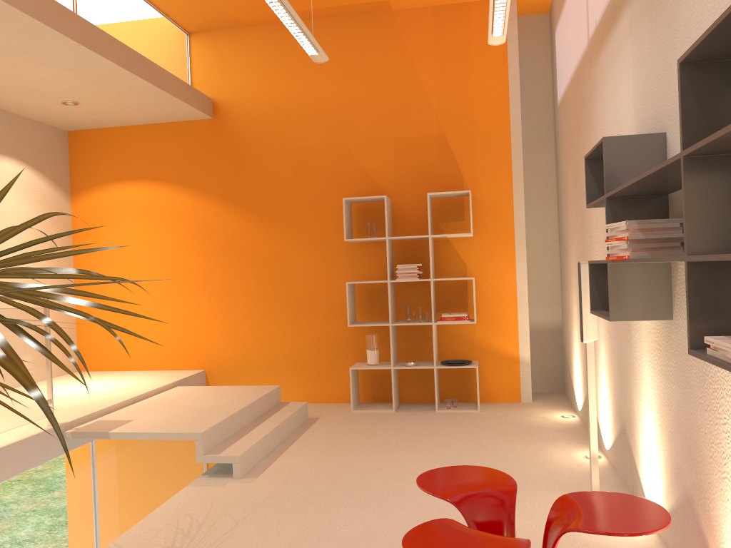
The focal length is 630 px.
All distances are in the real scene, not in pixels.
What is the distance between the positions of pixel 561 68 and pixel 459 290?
221 centimetres

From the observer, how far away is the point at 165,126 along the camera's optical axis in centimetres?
662

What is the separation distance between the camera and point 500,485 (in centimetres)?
250

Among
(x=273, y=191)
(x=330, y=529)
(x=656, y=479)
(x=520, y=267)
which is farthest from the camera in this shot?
(x=273, y=191)

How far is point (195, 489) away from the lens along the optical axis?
3920 mm

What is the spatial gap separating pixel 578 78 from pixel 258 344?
387 centimetres

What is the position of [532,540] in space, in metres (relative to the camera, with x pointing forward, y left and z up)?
(3.01, -0.79, -1.27)

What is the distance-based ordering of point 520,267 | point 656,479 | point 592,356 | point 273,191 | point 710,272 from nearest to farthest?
point 710,272 → point 656,479 → point 592,356 → point 520,267 → point 273,191

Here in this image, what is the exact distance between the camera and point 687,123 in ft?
5.51

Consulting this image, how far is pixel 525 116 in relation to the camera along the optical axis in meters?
6.47

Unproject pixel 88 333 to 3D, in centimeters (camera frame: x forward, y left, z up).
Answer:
(681, 298, -64)

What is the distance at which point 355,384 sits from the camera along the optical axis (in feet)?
19.9

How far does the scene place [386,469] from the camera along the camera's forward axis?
4162 mm

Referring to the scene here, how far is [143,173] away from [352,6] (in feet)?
9.01

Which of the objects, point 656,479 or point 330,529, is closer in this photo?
point 656,479

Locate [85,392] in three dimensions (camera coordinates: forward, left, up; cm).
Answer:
(555, 246, -104)

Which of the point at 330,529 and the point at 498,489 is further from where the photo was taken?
the point at 330,529

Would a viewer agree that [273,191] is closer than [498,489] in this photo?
No

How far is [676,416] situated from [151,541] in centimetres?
254

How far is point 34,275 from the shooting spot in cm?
207

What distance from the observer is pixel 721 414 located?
85.1 inches

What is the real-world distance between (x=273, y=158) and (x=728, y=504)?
17.0 feet

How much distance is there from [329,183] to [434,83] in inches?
55.3
